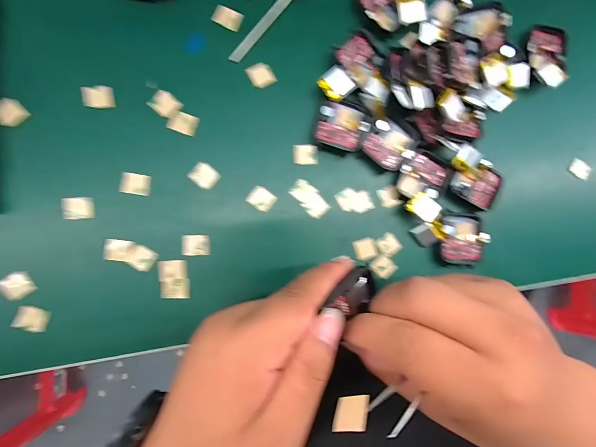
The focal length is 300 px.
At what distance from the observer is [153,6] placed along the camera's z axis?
22.6 cm

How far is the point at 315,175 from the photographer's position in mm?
243

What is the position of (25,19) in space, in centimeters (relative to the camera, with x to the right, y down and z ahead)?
(-20.0, -14.9, 21.8)

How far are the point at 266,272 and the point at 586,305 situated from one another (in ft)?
4.029

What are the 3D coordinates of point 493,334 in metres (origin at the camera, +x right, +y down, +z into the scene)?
(0.086, 0.049, 0.130)

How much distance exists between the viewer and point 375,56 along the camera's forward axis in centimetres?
24.5

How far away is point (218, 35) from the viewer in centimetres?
23.5

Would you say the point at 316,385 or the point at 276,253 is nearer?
the point at 316,385

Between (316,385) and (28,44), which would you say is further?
(28,44)

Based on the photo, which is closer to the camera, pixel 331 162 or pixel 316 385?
pixel 316 385

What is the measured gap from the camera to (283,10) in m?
0.242

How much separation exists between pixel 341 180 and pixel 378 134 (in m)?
0.049

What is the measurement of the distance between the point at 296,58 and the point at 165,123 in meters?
0.121

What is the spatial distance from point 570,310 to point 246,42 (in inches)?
52.27

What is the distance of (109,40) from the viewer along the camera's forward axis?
224mm

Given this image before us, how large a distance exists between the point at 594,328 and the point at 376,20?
1.273m

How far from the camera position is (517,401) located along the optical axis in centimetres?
12.0

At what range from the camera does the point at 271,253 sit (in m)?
0.238

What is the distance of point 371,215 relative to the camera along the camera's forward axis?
9.77 inches

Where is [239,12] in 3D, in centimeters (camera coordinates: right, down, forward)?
(-4.7, -16.8, 23.7)
